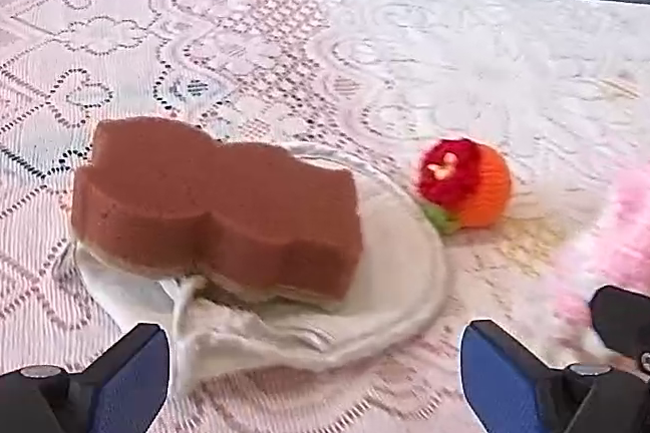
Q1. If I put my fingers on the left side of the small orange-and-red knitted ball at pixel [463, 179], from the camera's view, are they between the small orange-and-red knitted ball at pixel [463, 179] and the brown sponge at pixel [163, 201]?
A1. yes

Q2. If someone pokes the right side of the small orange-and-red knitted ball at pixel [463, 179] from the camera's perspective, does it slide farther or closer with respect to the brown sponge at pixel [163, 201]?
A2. closer

